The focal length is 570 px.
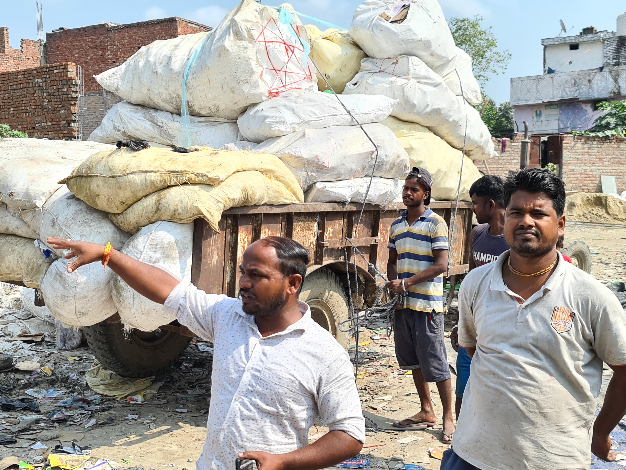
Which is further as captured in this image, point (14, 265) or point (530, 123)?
point (530, 123)

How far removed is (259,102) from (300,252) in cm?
271

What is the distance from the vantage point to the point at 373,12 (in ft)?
16.8

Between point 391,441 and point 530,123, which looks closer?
point 391,441

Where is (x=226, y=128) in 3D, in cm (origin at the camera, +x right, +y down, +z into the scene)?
(-67, -83, 446)

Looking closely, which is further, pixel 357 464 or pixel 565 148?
pixel 565 148

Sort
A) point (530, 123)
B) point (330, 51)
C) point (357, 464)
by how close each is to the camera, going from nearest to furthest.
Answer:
point (357, 464)
point (330, 51)
point (530, 123)

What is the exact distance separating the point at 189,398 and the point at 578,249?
554 centimetres

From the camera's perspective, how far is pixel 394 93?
191 inches

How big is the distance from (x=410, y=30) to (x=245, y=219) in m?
2.63

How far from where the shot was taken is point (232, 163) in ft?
10.6

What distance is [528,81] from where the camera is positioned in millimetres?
35094

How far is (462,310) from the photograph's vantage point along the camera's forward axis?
2068 millimetres

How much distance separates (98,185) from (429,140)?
9.76ft

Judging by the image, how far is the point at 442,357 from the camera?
3652mm

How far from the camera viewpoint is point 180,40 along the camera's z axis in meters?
4.58

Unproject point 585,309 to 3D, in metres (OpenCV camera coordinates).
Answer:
(0.81, 0.22, 1.71)

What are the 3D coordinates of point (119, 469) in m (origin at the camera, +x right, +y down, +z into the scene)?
(-1.03, 1.25, 3.05)

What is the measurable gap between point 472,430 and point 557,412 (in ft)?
0.91

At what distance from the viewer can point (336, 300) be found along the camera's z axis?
164 inches

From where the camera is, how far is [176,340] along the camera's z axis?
451cm

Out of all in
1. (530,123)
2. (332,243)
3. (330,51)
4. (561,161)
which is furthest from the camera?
(530,123)

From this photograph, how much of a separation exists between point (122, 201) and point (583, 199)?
16415 millimetres
